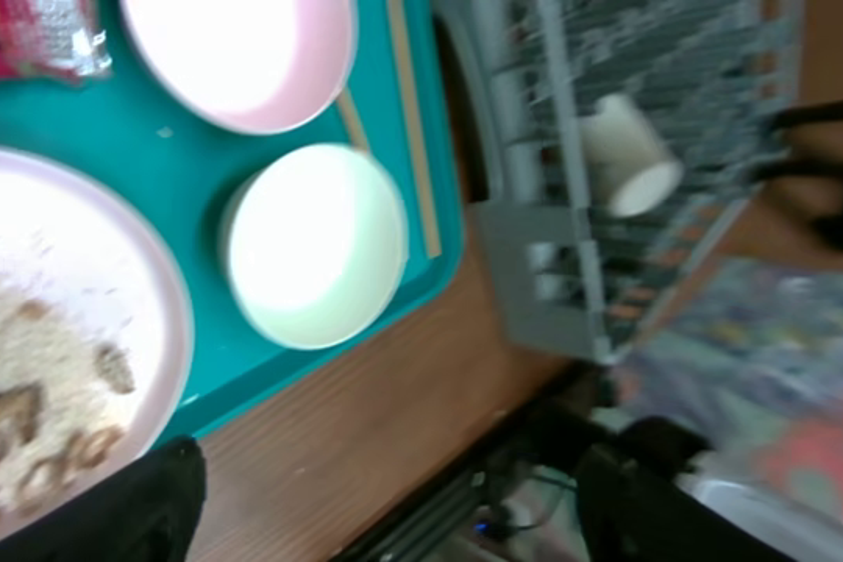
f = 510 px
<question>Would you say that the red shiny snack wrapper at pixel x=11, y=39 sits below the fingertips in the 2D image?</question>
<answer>no</answer>
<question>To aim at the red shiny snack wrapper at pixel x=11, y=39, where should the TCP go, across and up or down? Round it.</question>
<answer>left by 16cm, up by 7cm</answer>
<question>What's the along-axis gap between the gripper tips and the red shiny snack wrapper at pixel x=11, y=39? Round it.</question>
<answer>16cm</answer>
